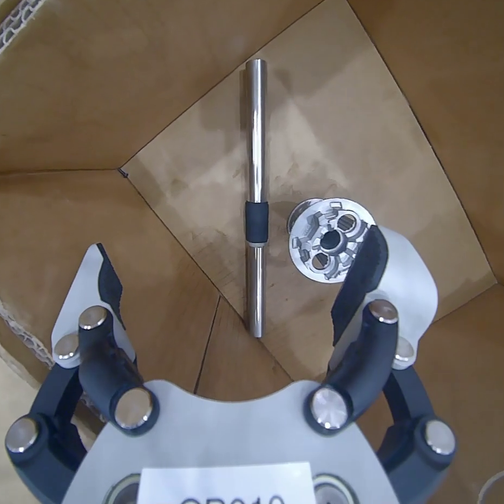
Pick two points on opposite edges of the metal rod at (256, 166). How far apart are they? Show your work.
Actual span ≈ 27.4 cm
Endpoints: (256, 59), (256, 336)
Apparent span = 336 - 59 = 277 px
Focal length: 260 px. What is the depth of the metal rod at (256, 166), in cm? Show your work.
Depth = focal length * actual span / apparent span = 260 * 27.4 / 277 = 25.7 cm
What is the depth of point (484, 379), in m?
0.21
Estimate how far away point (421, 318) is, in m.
0.08
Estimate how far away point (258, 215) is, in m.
0.25
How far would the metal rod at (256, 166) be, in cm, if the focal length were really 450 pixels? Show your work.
Depth = focal length * actual span / apparent span = 450 * 27.4 / 277 = 44.5 cm
